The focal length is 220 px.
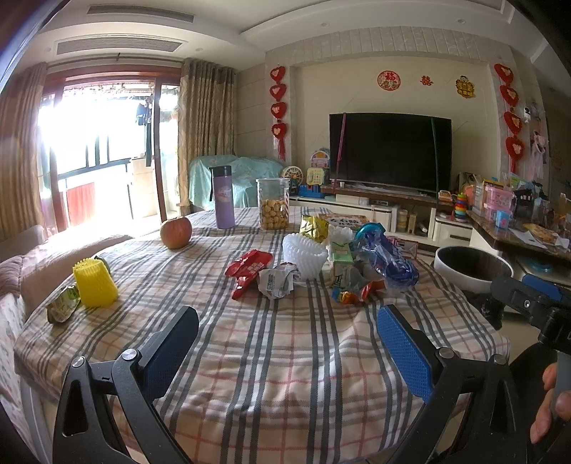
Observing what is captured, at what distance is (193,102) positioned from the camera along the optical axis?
2.09 meters

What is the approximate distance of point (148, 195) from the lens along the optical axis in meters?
3.15

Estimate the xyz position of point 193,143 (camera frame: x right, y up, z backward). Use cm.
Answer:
(-116.6, 123.6, -229.7)

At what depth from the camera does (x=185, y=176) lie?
7.612ft

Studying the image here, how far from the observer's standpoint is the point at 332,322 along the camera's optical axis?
0.910 feet

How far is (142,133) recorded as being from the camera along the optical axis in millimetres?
2702

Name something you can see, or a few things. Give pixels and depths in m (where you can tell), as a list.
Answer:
- blue Oreo bag (387, 261): 0.293 m
- red wrapper (248, 268): 0.327 m
- sofa (54, 257)
- white-rimmed bin (473, 268): 0.413 m
- purple flask (223, 198): 0.646 m
- plaid-covered table (286, 375): 0.197 m

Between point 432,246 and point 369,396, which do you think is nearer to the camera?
point 369,396

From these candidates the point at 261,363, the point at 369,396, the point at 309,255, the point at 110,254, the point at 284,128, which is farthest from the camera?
the point at 284,128

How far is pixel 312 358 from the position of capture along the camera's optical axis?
0.22 meters

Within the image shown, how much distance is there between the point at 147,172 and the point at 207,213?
3120 mm

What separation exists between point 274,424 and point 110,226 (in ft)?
12.81

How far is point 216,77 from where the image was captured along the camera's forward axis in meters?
2.20

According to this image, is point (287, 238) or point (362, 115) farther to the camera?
point (362, 115)

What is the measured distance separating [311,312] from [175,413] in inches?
8.72

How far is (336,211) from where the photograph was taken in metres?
2.01

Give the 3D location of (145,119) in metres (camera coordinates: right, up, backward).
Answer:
(-2.181, 1.906, -2.410)

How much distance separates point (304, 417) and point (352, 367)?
2.89 inches
